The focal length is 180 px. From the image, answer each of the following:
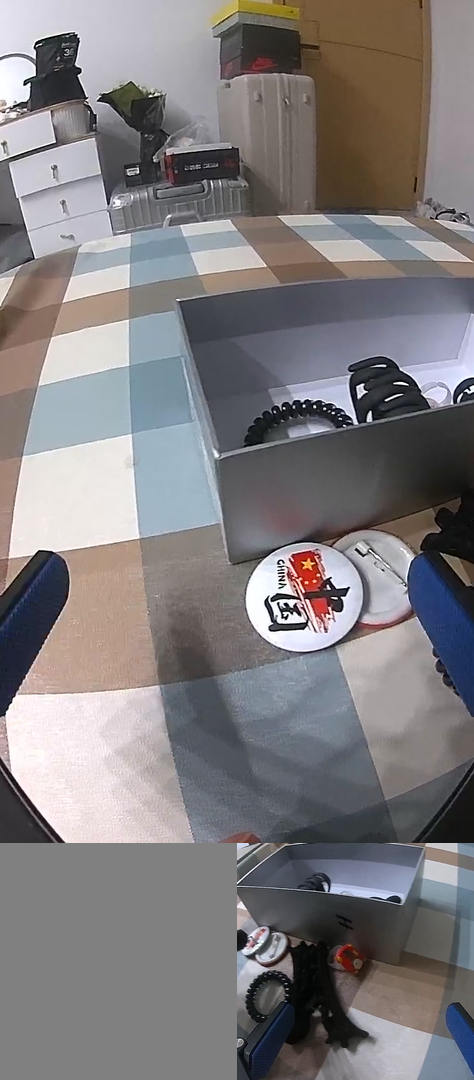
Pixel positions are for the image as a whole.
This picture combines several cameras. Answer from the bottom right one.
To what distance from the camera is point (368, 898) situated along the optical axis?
0.335ft

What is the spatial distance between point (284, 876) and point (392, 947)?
0.611ft

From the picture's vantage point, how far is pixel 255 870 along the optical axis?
0.172 metres

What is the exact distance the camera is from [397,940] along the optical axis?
0.122m

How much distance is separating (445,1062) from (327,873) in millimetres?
237

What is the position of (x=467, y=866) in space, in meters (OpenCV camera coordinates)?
(0.177, -0.153, 0.222)

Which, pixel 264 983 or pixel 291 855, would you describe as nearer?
pixel 264 983

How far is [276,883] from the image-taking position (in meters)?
0.209

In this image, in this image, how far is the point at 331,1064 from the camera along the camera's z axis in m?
0.113

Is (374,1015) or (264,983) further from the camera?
(264,983)

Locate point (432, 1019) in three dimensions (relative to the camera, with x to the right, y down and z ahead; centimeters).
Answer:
(5.5, 4.3, 11.9)

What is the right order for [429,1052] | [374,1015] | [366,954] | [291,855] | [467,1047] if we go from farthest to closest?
1. [291,855]
2. [366,954]
3. [374,1015]
4. [429,1052]
5. [467,1047]

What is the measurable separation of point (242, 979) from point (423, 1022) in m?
0.176

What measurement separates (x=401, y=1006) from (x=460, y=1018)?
0.051m

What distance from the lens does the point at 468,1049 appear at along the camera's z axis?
0.070m

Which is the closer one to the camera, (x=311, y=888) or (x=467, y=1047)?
(x=467, y=1047)

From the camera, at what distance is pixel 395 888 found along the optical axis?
191 mm

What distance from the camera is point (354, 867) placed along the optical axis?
0.628 feet

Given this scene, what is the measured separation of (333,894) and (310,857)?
0.135 meters

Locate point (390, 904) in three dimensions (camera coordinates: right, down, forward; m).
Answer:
(0.020, -0.032, 0.098)

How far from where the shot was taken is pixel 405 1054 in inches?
4.31

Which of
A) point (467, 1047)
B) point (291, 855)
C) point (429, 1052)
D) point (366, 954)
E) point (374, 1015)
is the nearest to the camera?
point (467, 1047)
